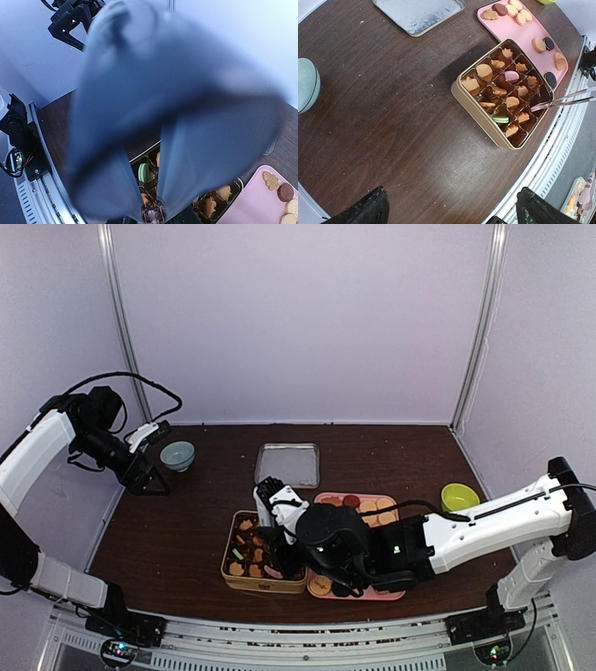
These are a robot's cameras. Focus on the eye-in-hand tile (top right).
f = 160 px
Distance between end-effector fingertips and the pink cookie at x=537, y=107?
A) 0.286 meters B) 0.134 meters C) 0.610 meters
Answer: A
